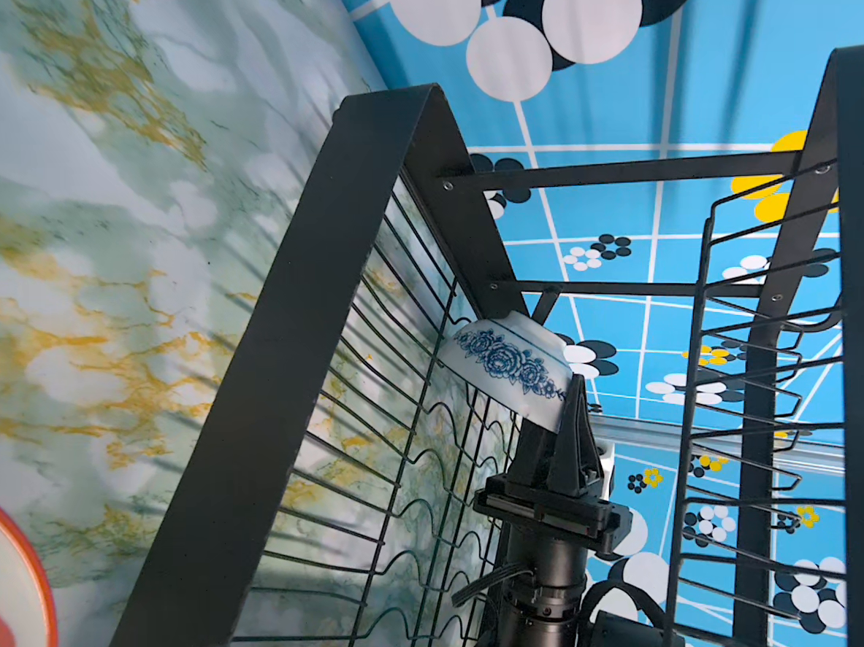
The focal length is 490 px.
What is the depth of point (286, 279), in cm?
21.4
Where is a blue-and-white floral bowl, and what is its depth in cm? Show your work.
Location: (504, 353)
Edge pixels: (463, 329), (564, 391)
Size in the image = sqrt((564 - 463)^2 + (391 - 329)^2) = 119 px
True size ≈ 8.3 cm
Distance = focal length * true size / size in the image = 490 * 8.3 / 119 = 34.2 cm
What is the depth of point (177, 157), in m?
0.20
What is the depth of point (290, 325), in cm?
20.2
